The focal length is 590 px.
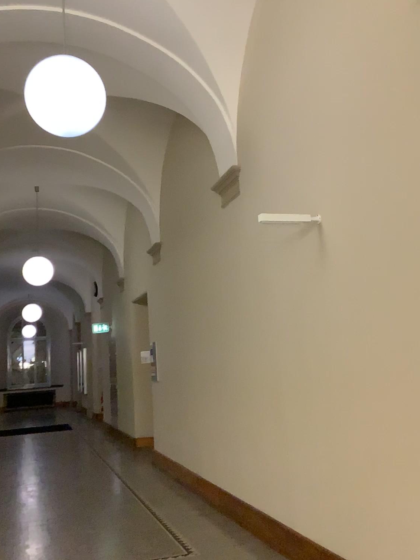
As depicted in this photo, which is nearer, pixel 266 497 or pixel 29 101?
pixel 29 101

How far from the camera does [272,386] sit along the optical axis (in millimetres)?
4824

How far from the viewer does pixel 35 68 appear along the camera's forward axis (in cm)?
346

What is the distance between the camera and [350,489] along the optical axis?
12.4 feet

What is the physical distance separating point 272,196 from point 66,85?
1.97 metres

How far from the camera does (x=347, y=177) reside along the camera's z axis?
3698 mm

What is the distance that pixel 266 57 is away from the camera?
4806 millimetres

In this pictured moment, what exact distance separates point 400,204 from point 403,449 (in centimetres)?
131

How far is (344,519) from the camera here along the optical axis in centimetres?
386

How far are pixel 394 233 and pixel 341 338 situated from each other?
0.89 meters

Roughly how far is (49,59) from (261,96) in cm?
204

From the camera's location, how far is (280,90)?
4568mm

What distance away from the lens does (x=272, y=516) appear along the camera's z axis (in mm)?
4791

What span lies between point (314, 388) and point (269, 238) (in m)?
1.31

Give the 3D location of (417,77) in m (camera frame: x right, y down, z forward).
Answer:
(1.06, -1.04, 3.00)

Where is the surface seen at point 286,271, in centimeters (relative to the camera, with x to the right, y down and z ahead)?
(59, -7, 459)

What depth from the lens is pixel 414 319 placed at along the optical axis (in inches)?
123

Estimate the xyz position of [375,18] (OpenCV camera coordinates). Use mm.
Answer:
(945, -1493, 3314)

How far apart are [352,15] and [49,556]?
444 cm
